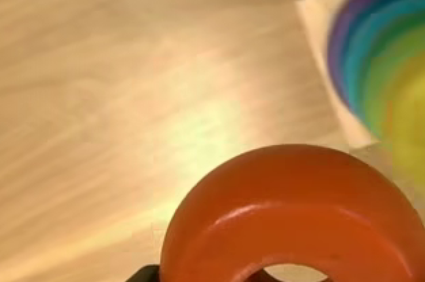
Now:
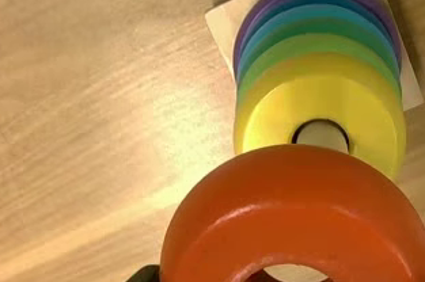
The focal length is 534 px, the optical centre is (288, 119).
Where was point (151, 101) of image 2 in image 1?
[231, 86]
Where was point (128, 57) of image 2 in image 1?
[211, 42]
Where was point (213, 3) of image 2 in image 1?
out of view
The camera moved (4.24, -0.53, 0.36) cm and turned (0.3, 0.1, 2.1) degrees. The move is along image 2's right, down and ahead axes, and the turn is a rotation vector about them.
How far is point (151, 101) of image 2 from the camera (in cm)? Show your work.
In image 1: (231, 86)
Lens distortion: small
Corrected for the turn = (231, 86) rotated by (-0.3, -0.1, -2.1) degrees = (229, 91)
Parallax in x = 229 - 151 = 78 px
Pixels from centre = 229 - 288 = -59 px
Depth = (focal length * move right - pixels from centre * move ahead) / parallax = (534 * 4.24 - (-59) * 0.36) / 78 = (2264.16 - (-21.24)) / 78 = 2285.4 / 78 = 29.3 cm
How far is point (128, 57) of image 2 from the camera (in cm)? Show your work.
In image 1: (211, 42)
Lens distortion: small
Corrected for the turn = (211, 42) rotated by (-0.3, -0.1, -2.1) degrees = (207, 48)
Parallax in x = 207 - 128 = 79 px
Pixels from centre = 207 - 288 = -81 px
Depth = (focal length * move right - pixels from centre * move ahead) / parallax = (534 * 4.24 - (-81) * 0.36) / 79 = (2264.16 - (-29.16)) / 79 = 2293.32 / 79 = 29.0 cm
